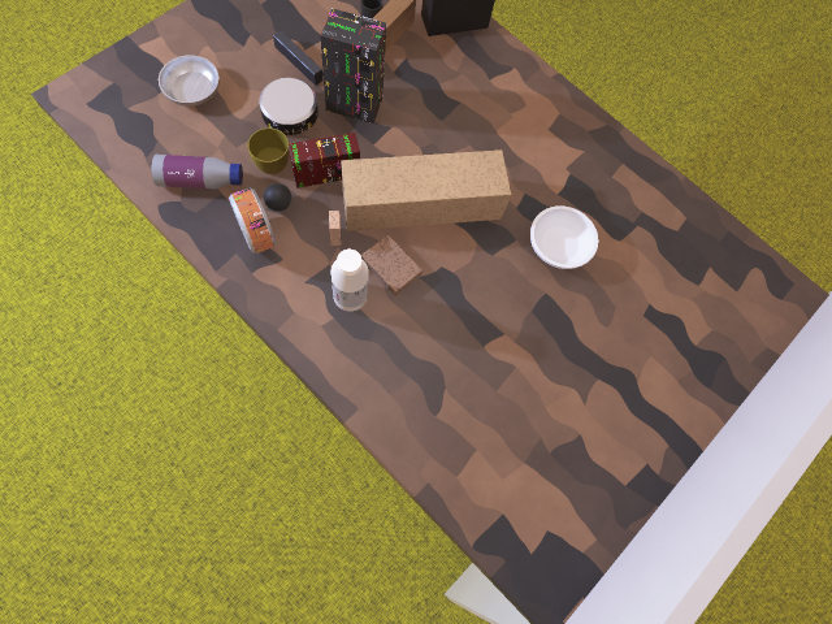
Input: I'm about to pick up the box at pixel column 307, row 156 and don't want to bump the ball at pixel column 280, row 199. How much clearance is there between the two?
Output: 1.7 cm
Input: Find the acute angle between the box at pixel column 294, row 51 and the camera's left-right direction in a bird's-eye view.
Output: 46 deg
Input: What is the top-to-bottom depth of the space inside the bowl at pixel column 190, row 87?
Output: 2.0 cm
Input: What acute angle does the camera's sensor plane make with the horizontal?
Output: 21 deg
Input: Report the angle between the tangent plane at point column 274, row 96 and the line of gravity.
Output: 90 deg
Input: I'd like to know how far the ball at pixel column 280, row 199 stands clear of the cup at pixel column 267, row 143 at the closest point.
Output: 2.7 cm
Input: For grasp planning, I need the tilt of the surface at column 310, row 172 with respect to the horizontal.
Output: 90 deg
